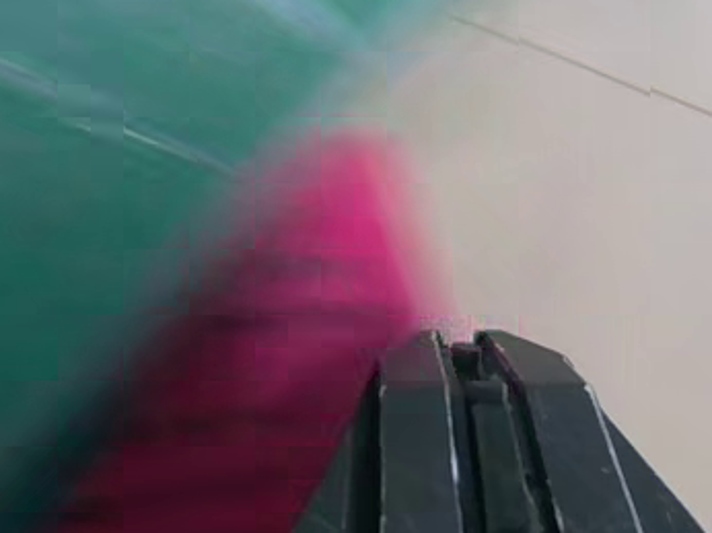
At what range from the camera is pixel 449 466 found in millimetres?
67

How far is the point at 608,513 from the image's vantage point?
0.063 metres

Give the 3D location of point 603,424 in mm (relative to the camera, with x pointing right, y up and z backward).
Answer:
(22, -14, -71)

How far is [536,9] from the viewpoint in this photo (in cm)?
21.2

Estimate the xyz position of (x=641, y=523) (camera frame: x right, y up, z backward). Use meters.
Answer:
(0.022, -0.020, -0.062)

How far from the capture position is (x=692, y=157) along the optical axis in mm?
212

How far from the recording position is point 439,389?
0.247 feet

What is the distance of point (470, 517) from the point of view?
2.53 inches

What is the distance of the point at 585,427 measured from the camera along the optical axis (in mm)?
70

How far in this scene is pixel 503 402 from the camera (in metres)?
0.074

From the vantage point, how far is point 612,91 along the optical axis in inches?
8.36
